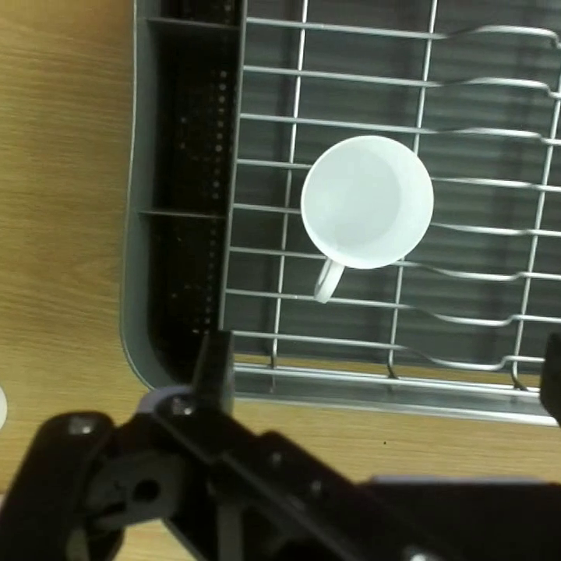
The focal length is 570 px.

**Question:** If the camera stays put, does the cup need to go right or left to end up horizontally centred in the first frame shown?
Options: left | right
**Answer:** left

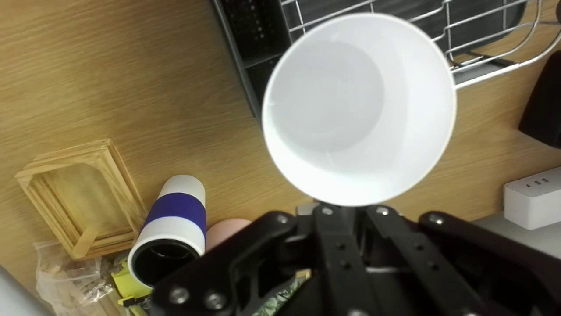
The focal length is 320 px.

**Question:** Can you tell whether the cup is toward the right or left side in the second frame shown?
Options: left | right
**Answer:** left

